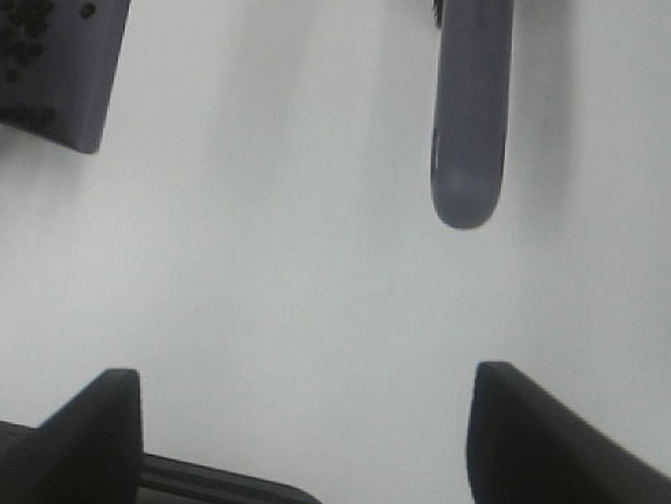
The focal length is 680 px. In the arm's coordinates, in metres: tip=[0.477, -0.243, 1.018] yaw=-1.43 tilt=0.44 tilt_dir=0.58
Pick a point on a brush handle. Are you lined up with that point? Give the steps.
Brush handle: pixel (472, 110)
Where the gripper would land: (384, 307)
Gap right in the picture ≈ 0.040 m
Gap up in the picture ≈ 0.085 m
Picture right, in the arm's axes = (cos(yaw), sin(yaw)) = (cos(-1.43), sin(-1.43)) = (0.140, -0.990)
Picture up, in the arm's axes = (-sin(yaw), cos(yaw)) = (0.990, 0.140)
Move = gap right × picture right + gap up × picture up = 0.040 × (0.140, -0.990) + 0.085 × (0.990, 0.140) = (0.090, -0.028) m
Goal = tip + move = (0.477, -0.243) + (0.090, -0.028) = (0.567, -0.271) m
Length of the move = √(0.090² + (-0.028)²) = 0.094 m
Lined up (within 0.02 m)? 0.094 ≥ 0.02, so no
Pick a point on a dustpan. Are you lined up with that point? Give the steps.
Dustpan: pixel (41, 41)
Where the gripper would land: (384, 307)
Gap right in the picture ≈ -0.230 m
Gap up in the picture ≈ 0.173 m
Picture right, in the arm's axes = (cos(yaw), sin(yaw)) = (cos(-1.43), sin(-1.43)) = (0.140, -0.990)
Picture up, in the arm's axes = (-sin(yaw), cos(yaw)) = (0.990, 0.140)
Move = gap right × picture right + gap up × picture up = -0.230 × (0.140, -0.990) + 0.173 × (0.990, 0.140) = (0.139, 0.252) m
Goal = tip + move = (0.477, -0.243) + (0.139, 0.252) = (0.616, 0.009) m
Length of the move = √(0.139² + 0.252²) = 0.288 m
Lined up (within 0.02 m)? 0.288 ≥ 0.02, so no
